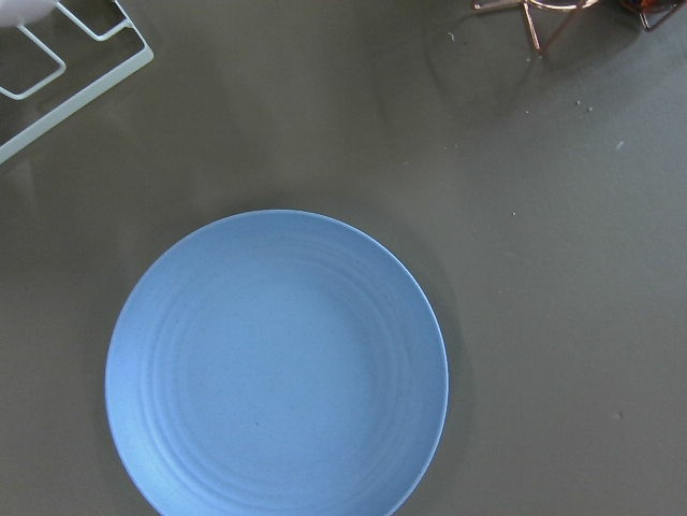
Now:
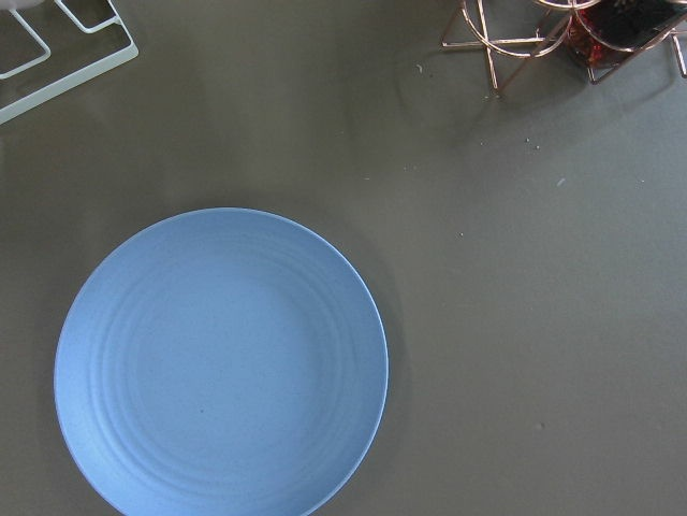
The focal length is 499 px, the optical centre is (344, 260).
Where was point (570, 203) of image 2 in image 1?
[632, 167]
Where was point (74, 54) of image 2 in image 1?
[89, 64]
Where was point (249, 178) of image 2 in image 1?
[281, 176]
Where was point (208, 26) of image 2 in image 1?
[223, 18]
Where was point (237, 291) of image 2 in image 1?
[281, 296]
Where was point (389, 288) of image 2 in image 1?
[439, 279]
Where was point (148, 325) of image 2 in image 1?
[194, 339]
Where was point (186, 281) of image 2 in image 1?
[227, 290]
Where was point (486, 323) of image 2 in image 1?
[548, 306]
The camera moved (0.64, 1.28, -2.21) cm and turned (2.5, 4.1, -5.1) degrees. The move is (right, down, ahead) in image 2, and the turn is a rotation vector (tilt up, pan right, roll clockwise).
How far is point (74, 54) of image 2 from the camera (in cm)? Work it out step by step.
Same point in image 1: (89, 64)
Lens distortion: small
Corrected for the turn = (89, 64) rotated by (-2.5, -4.1, 5.1) degrees = (65, 58)
Disparity in x = 65 - 74 = -9 px, too small to triangulate
Depth by eye: about 38.3 cm
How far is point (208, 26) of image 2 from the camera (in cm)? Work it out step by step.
Same point in image 1: (223, 18)
Lens distortion: small
Corrected for the turn = (223, 18) rotated by (-2.5, -4.1, 5.1) degrees = (209, 29)
Disparity in y = 29 - 26 = 3 px, too small to triangulate
Depth by eye: about 39.9 cm
